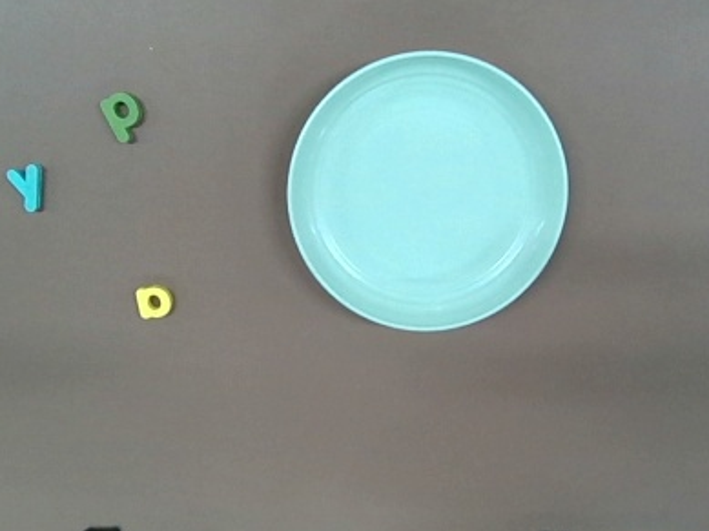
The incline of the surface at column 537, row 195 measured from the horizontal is 35°.
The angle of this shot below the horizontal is 75°.
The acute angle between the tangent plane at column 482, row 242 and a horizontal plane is 3°.
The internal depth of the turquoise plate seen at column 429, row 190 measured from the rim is 0.02 m.
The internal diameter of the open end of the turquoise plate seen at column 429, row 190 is 0.19 m.
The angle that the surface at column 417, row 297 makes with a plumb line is 66°.
